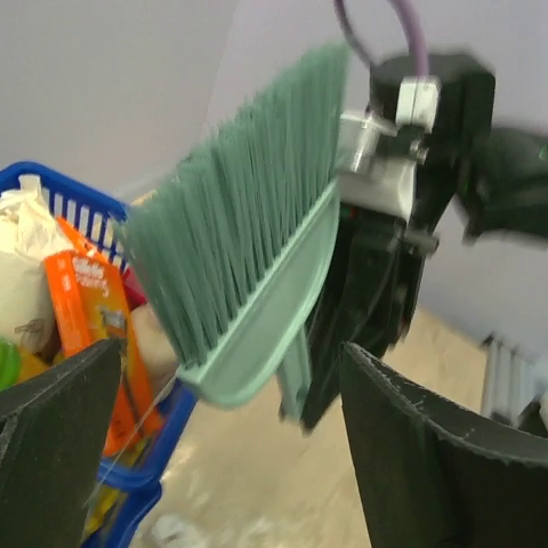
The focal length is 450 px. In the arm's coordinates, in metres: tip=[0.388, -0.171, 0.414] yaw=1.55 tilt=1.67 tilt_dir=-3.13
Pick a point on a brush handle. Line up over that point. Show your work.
Brush handle: at (293, 373)
Where the gripper would land: (227, 351)
Error right in the picture ≈ 0.048 m
Error up in the picture ≈ 0.040 m (measured in the arm's xy plane; from this camera angle, the point appears below the landing spot)
Picture right, in the arm's axes = (cos(yaw), sin(yaw)) = (cos(1.55), sin(1.55)) = (0.021, 1.000)
Picture up, in the arm's axes = (-sin(yaw), cos(yaw)) = (-1.000, 0.021)
Move = error right × picture right + error up × picture up = 0.048 × (0.021, 1.000) + 0.040 × (-1.000, 0.021) = (-0.039, 0.049) m
New position = tip + move = (0.388, -0.171) + (-0.039, 0.049) = (0.349, -0.122) m
Length of the move = √((-0.039)² + 0.049²) = 0.063 m
Lined up before the move (within 0.02 m)? 0.063 ≥ 0.02, so no
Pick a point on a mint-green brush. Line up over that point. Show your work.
Mint-green brush: at (230, 244)
Where the gripper would land: (227, 351)
Error right in the picture ≈ -0.008 m
Error up in the picture ≈ 0.016 m
Picture right, in the arm's axes = (cos(yaw), sin(yaw)) = (cos(1.55), sin(1.55)) = (0.021, 1.000)
Picture up, in the arm's axes = (-sin(yaw), cos(yaw)) = (-1.000, 0.021)
Move = error right × picture right + error up × picture up = -0.008 × (0.021, 1.000) + 0.016 × (-1.000, 0.021) = (-0.016, -0.008) m
New position = tip + move = (0.388, -0.171) + (-0.016, -0.008) = (0.372, -0.179) m
Length of the move = √((-0.016)² + (-0.008)²) = 0.018 m
Lined up before the move (within 0.02 m)? 0.018 < 0.02, so yes
